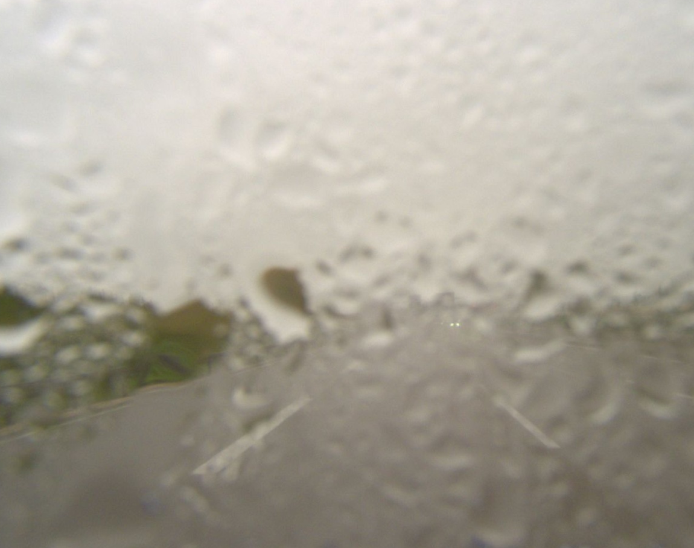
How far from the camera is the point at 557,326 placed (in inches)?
1536

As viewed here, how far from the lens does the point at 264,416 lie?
10201mm

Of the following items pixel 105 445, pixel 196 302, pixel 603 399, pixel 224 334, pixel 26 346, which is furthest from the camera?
pixel 196 302

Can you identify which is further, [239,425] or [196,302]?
[196,302]

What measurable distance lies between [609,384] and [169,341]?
2078 centimetres

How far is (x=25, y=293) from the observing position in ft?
76.1

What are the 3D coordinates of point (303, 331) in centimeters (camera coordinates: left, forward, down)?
(400, 5586, 594)

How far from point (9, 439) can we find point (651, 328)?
75.4 feet

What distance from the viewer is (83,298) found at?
25.8 m

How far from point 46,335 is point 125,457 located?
13.8 m

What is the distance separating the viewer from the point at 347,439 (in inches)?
294

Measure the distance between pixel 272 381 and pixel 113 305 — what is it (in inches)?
606

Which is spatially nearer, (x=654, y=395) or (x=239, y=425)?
(x=239, y=425)

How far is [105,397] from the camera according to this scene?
17330 millimetres

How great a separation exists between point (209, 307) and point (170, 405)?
100 ft

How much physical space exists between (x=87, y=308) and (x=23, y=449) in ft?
59.0

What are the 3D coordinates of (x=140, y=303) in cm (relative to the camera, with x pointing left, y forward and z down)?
(1104, 3132, 179)

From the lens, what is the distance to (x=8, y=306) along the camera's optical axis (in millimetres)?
20584

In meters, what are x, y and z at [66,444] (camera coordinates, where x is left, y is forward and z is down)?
(4.16, 8.53, 2.60)

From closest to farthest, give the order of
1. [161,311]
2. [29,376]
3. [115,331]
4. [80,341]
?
[29,376]
[80,341]
[115,331]
[161,311]

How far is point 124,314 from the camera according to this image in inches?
1074

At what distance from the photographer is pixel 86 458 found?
7403 mm
